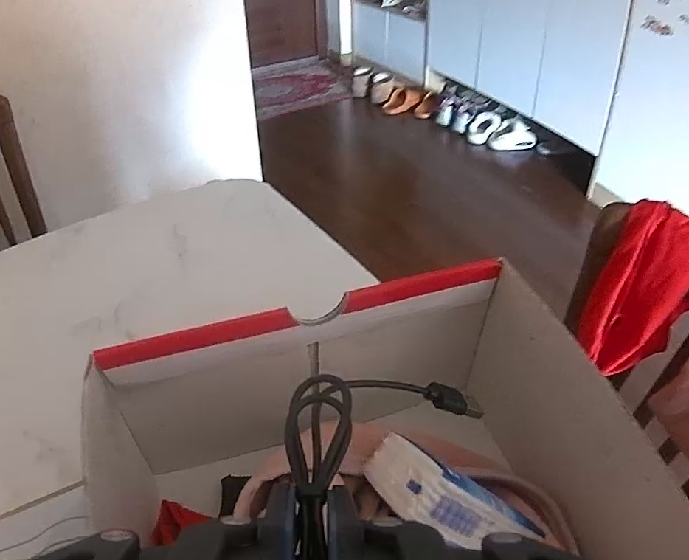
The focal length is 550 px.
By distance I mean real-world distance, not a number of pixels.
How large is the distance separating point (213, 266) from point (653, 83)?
1.643 meters

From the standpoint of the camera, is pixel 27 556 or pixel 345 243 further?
pixel 345 243

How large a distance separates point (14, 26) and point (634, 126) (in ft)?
5.788

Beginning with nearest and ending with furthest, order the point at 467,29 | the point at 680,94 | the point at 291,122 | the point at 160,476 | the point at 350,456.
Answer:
the point at 350,456 → the point at 160,476 → the point at 680,94 → the point at 467,29 → the point at 291,122

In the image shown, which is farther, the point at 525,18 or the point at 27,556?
the point at 525,18

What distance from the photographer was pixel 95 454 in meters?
0.187

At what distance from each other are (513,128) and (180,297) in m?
2.050

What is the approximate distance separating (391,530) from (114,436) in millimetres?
171

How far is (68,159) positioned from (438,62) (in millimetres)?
1845

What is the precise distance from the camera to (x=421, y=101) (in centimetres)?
248.2

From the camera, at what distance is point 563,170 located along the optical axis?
2068mm

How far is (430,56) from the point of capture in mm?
2432

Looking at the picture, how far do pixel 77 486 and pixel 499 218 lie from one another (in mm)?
1716

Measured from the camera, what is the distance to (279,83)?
9.000 feet

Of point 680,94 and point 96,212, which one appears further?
point 680,94

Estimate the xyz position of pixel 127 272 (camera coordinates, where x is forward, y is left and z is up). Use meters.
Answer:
(0.425, 0.176, 0.010)

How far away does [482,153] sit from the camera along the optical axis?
7.164ft

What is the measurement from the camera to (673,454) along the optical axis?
0.524m

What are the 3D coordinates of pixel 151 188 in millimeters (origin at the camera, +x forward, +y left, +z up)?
(1235, 450, 226)

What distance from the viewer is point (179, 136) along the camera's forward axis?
1.203m

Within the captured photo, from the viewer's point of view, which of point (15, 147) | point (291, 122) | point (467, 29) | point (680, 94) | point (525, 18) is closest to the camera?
point (15, 147)

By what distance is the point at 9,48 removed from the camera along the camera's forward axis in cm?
86.9

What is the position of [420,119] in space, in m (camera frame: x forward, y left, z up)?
(2.421, -0.345, 0.735)
